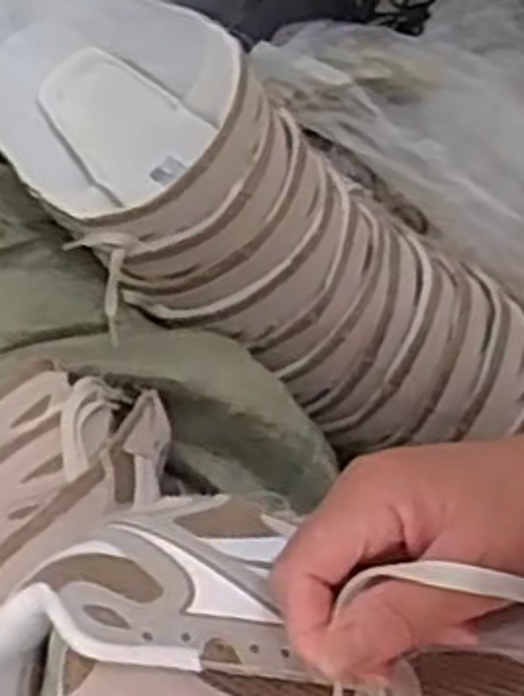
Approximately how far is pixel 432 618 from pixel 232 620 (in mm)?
74

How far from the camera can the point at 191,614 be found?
0.413 meters

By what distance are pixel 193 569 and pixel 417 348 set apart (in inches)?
15.65

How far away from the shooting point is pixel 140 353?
28.74 inches

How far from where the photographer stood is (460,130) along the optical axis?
0.956 meters

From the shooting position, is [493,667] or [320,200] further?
[320,200]

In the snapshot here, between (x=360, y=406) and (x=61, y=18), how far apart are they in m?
0.345

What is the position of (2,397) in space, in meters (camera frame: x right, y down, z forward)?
(-0.138, 0.026, 0.623)

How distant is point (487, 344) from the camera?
2.661 feet

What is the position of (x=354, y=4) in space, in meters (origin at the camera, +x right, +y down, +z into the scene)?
(0.083, -0.309, 1.040)

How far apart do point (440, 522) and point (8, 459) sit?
268 mm

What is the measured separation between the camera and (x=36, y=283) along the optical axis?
30.18 inches

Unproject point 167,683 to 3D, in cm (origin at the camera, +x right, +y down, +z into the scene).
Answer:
(-3.2, 11.5, 40.4)

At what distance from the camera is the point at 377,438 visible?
824 millimetres

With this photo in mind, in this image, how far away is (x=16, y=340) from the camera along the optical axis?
2.441 feet

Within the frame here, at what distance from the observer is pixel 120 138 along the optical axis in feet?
2.631

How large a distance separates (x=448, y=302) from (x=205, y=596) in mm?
434

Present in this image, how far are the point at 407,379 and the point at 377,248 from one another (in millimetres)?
92

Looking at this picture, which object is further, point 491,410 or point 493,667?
point 491,410

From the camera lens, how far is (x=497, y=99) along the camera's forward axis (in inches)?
38.28
